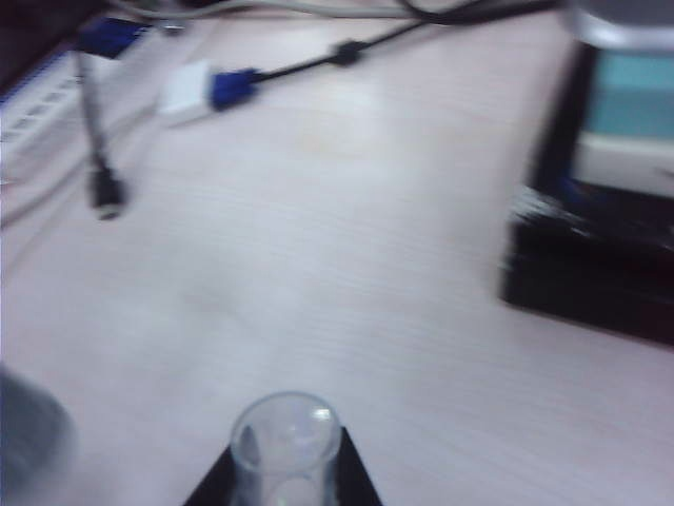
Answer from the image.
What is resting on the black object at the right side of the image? A blurred object with grey, teal and white parts is resting on the black object.
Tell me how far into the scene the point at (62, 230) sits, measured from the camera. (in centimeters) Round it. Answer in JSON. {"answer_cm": 35}
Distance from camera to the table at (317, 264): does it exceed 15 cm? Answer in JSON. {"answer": true}
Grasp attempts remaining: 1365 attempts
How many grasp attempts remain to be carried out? 1365 attempts
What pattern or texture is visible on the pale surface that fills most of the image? The pale surface shows faint, streaky lines resembling wood grain.
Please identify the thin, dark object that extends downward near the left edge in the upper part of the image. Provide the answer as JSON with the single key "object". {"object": "cable with a dark connector"}
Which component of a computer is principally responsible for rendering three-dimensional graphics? The graphics processing unit (GPU)
